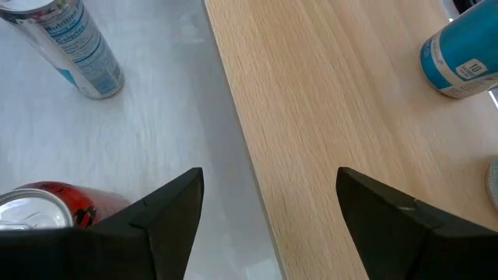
Quick one: gripper-relative move to the slim can at [74, 43], all three components?
A. left 14.8 cm, then up 5.8 cm, then forward 11.7 cm
B. left 14.8 cm, then down 5.8 cm, then forward 11.7 cm
C. right 14.8 cm, then up 5.8 cm, then forward 11.7 cm
D. right 14.8 cm, then down 5.8 cm, then forward 11.7 cm
Answer:
A. left 14.8 cm, then up 5.8 cm, then forward 11.7 cm
